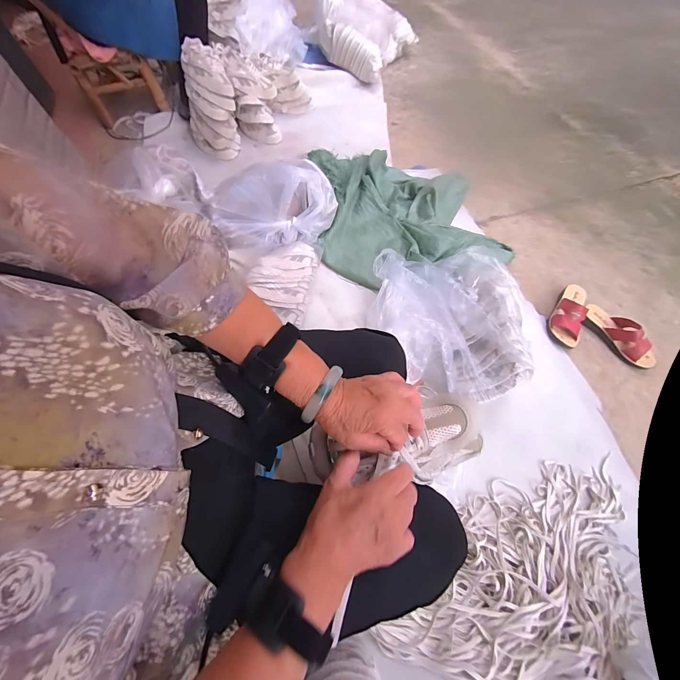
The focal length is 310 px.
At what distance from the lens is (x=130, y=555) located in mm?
180

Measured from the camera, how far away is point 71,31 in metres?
1.081

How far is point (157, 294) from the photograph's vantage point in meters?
0.241

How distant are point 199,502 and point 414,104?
1.849 metres

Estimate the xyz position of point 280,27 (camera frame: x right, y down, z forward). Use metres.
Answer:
(-0.278, -1.458, 1.430)

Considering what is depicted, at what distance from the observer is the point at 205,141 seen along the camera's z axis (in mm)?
1223

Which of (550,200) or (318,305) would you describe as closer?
(318,305)

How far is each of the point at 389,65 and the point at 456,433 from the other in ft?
6.713

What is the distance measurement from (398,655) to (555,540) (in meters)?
0.409

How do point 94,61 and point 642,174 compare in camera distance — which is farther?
point 642,174

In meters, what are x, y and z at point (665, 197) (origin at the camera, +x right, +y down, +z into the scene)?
(1.363, -0.599, 1.284)

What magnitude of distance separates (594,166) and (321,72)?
1.354m

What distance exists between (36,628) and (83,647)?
2.6cm

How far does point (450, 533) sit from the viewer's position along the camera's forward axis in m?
0.355

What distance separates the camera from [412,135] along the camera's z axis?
1.371 meters

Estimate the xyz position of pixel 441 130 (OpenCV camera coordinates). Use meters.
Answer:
(0.461, -0.956, 1.395)

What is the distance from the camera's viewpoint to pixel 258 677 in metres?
0.203

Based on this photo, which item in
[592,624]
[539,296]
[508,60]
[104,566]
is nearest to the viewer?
[104,566]

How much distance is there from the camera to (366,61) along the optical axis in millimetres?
1442

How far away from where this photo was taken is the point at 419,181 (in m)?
1.183

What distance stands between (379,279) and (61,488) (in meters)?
0.895

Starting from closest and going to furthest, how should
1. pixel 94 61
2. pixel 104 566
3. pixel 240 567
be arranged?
1. pixel 104 566
2. pixel 240 567
3. pixel 94 61

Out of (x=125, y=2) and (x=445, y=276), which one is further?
(x=125, y=2)
